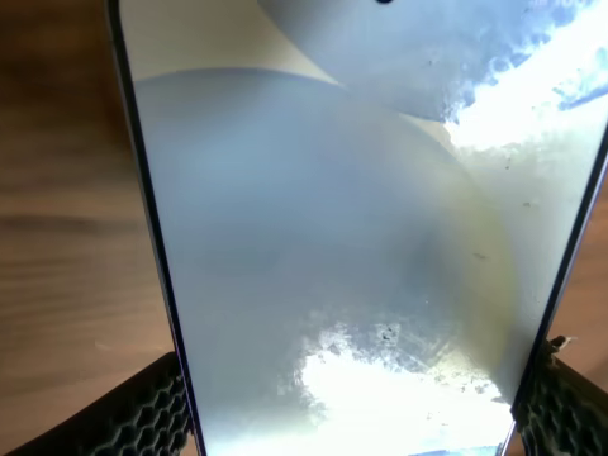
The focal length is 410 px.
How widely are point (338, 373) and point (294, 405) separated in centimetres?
1.3

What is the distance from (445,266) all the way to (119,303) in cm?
10.4

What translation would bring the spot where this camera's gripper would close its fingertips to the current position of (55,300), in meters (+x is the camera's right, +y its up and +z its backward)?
(-0.080, 0.012, -0.032)

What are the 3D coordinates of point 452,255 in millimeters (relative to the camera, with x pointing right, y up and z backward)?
(27, -5, -72)

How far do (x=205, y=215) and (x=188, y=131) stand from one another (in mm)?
15

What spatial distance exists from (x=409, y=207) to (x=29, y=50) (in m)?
0.079

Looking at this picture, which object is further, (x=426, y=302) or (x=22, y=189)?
(x=22, y=189)

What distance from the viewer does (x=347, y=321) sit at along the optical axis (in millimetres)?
79

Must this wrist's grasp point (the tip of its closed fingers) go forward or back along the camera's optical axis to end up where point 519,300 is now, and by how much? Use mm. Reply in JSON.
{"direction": "back", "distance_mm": 20}

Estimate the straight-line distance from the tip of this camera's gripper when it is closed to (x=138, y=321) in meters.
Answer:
0.077

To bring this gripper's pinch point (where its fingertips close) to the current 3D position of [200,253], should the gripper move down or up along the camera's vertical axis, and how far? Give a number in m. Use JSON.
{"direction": "up", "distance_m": 0.029}

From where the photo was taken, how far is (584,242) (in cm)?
16.6

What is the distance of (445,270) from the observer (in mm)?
73

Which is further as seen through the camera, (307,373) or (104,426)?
(307,373)

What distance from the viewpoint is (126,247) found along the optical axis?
0.120 metres

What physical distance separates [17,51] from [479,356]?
0.109m

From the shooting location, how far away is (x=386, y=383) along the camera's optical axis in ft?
0.280

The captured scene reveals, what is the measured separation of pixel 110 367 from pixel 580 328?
0.238 metres

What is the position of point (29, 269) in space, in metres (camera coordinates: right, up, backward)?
(-0.074, -0.011, -0.118)

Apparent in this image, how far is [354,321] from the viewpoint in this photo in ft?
0.260

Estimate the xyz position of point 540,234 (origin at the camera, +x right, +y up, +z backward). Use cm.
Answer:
(4.2, -0.1, -6.9)

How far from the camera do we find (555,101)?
0.194 feet

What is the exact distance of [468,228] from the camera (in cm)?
6.9

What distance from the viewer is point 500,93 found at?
0.195ft
